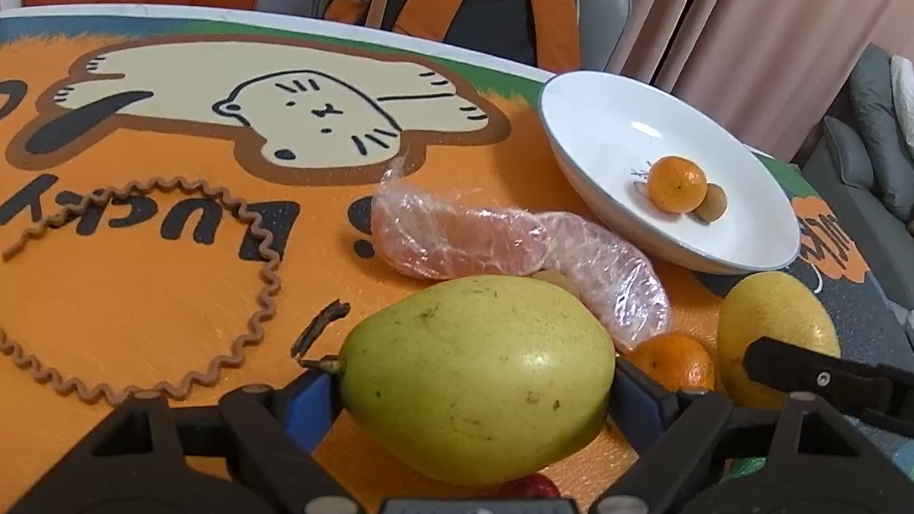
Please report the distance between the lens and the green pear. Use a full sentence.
Relative to the camera, the green pear sits at a depth of 11.2 cm.

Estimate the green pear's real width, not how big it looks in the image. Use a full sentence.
The true width of the green pear is 6.7 cm.

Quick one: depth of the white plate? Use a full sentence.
The distance from the camera to the white plate is 35.9 cm.

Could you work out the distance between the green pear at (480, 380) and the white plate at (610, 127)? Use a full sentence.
A string stretched from the green pear at (480, 380) to the white plate at (610, 127) would measure 29.2 cm.

